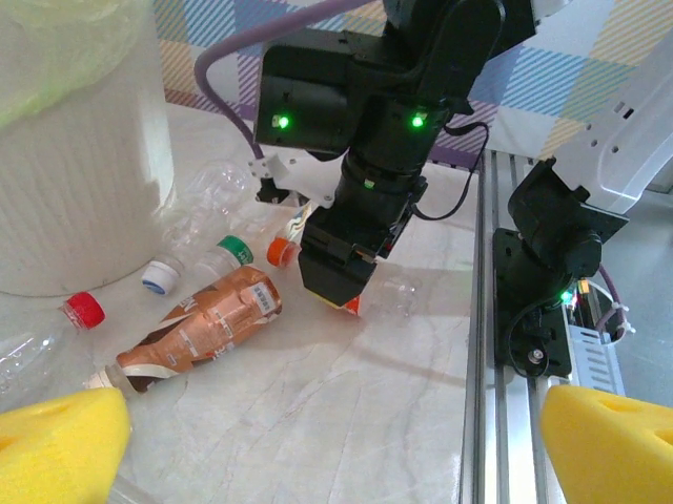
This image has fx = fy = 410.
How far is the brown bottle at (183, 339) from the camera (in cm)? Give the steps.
Physical size ≈ 4.9 cm
Edges: (169, 314), (198, 365)
Apparent size = sqrt((198 - 169)^2 + (365 - 314)^2) = 59 px
Distance from the camera = focal length * physical size / apparent size = 410 * 4.9 / 59 = 34.1 cm
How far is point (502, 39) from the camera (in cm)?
22.6
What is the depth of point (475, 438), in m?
0.340
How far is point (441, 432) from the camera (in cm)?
34.1
